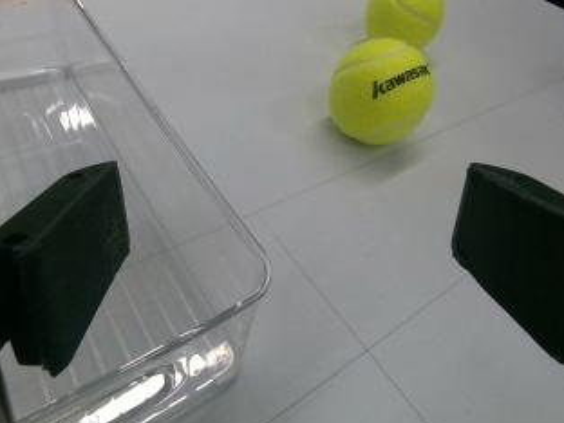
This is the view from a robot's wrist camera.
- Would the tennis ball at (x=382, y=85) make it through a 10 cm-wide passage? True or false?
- True.
